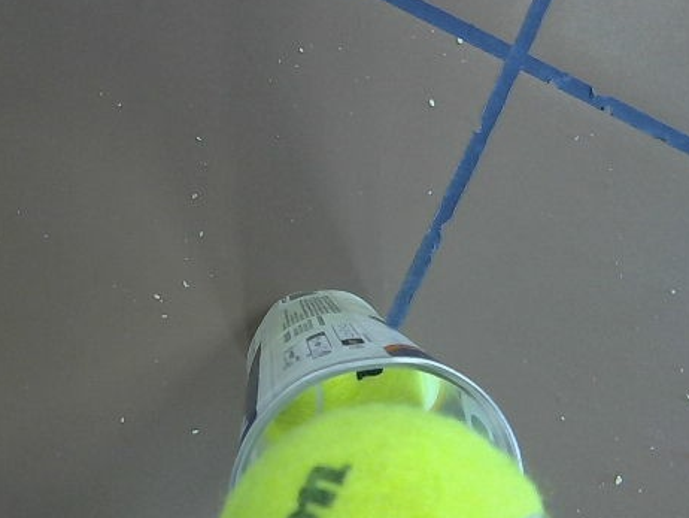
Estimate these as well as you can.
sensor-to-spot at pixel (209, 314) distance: 14.8 inches.
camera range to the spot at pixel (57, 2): 14.1 inches.
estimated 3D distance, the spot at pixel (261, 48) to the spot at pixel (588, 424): 11.0 inches.
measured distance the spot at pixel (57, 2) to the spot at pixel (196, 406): 8.9 inches.
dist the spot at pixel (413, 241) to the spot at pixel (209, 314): 4.7 inches.
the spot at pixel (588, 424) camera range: 15.9 inches.
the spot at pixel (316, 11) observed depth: 14.7 inches.
